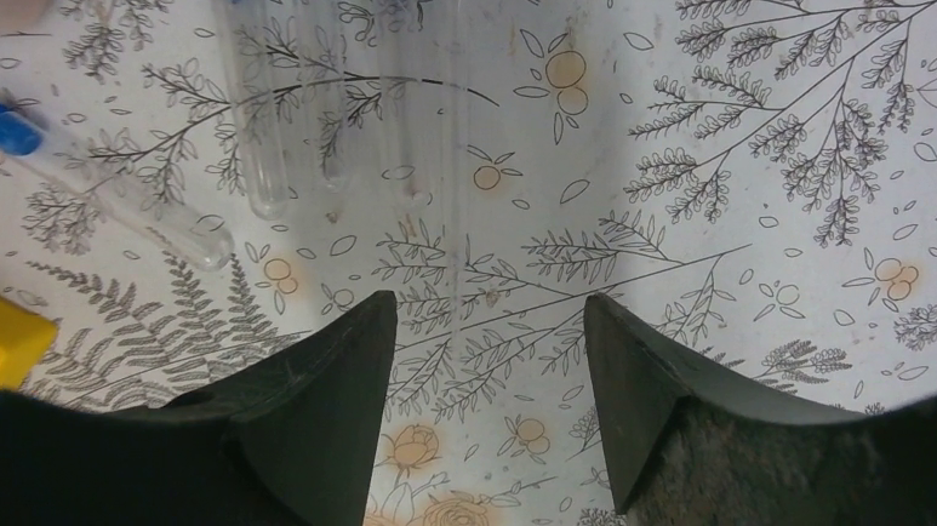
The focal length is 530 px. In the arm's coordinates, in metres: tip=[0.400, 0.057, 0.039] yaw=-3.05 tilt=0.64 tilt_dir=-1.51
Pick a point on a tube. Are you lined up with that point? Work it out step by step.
Tube: pixel (53, 155)
Where the gripper would land if it went straight down: (488, 271)
Offset right in the picture ≈ -0.139 m
Offset up in the picture ≈ 0.043 m
Picture right, in the arm's axes = (cos(yaw), sin(yaw)) = (cos(-3.05), sin(-3.05)) = (-0.996, -0.091)
Picture up, in the arm's axes = (-sin(yaw), cos(yaw)) = (0.091, -0.996)
Move = offset right * picture right + offset up * picture up = -0.139 * (-0.996, -0.091) + 0.043 * (0.091, -0.996) = (0.142, -0.030) m
New position = tip + move = (0.400, 0.057) + (0.142, -0.030) = (0.542, 0.027) m
Length of the move = sqrt(0.142^2 + (-0.030)^2) = 0.145 m
Lined up (within 0.02 m)? 0.145 >= 0.02, so no
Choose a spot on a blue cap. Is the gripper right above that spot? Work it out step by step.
Blue cap: pixel (13, 137)
Where the gripper would land if it went straight down: (488, 271)
Offset right in the picture ≈ -0.142 m
Offset up in the picture ≈ 0.048 m
Picture right, in the arm's axes = (cos(yaw), sin(yaw)) = (cos(-3.05), sin(-3.05)) = (-0.996, -0.091)
Picture up, in the arm's axes = (-sin(yaw), cos(yaw)) = (0.091, -0.996)
Move = offset right * picture right + offset up * picture up = -0.142 * (-0.996, -0.091) + 0.048 * (0.091, -0.996) = (0.146, -0.035) m
New position = tip + move = (0.400, 0.057) + (0.146, -0.035) = (0.546, 0.022) m
Length of the move = sqrt(0.146^2 + (-0.035)^2) = 0.150 m
Lined up (within 0.02 m)? 0.150 >= 0.02, so no
